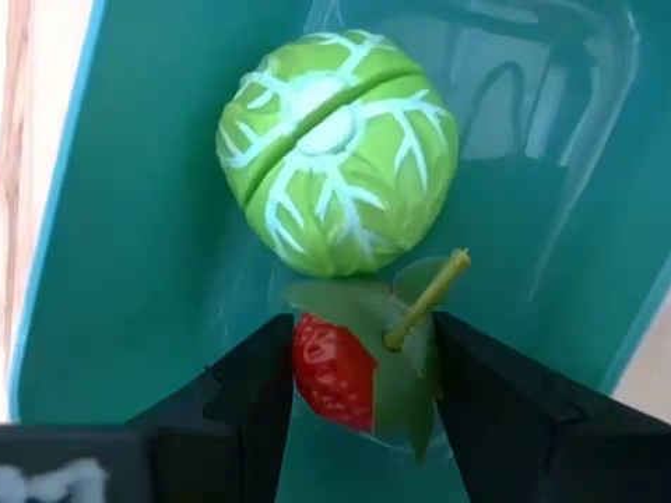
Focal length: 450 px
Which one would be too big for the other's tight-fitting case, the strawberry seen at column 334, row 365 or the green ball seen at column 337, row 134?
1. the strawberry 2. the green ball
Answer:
2
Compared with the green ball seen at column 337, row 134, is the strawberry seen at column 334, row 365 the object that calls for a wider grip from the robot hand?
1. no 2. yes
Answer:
1
